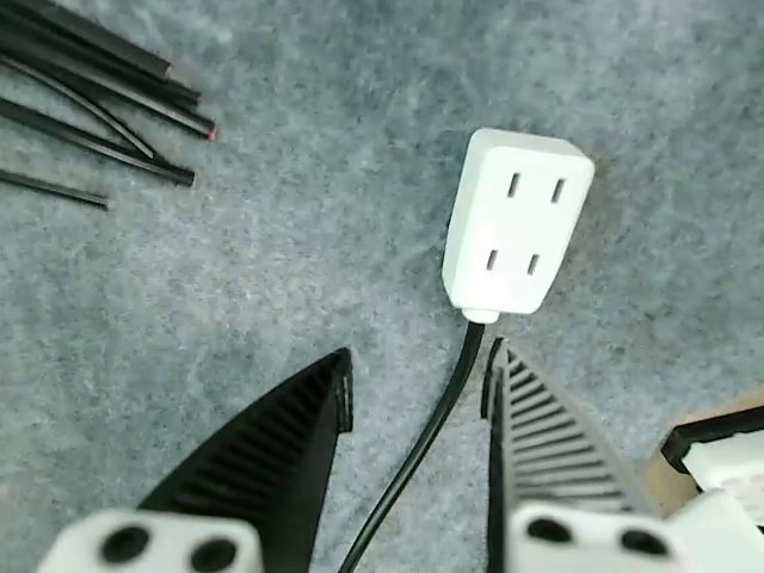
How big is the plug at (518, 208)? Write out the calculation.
Real span ≈ 5.6 cm
Edge pixels: (490, 322), (536, 137)
Apparent span = √((536 − 490)² + (322 − 137)²) = 191 px
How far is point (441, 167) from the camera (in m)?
0.155
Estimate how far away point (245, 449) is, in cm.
9.4
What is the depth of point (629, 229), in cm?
16.5
